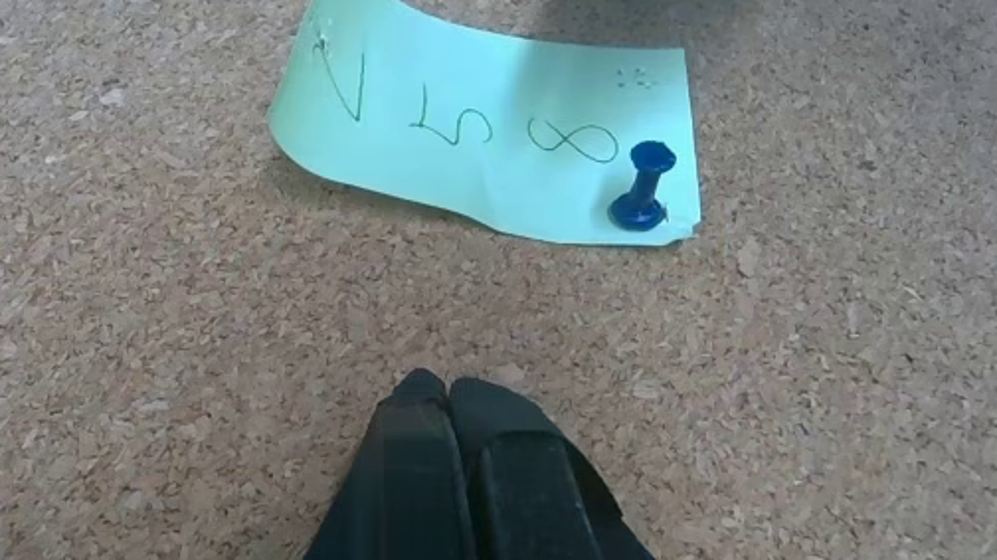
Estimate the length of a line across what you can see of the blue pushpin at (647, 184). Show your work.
Real span ≈ 1.5 cm
Edge pixels: (630, 231), (664, 144)
Span in the image = √((664 − 630)² + (231 − 144)²) = 93 px
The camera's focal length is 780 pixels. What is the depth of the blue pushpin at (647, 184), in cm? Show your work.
Depth = focal length × real span ÷ span in the image = 780 × 1.5 ÷ 93 = 12.6 cm
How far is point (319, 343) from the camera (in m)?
0.113
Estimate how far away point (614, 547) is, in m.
0.068
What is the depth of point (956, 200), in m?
0.137
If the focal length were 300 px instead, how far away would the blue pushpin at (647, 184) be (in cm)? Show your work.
Depth = focal length × real span ÷ span in the image = 300 × 1.5 ÷ 93 = 4.8 cm
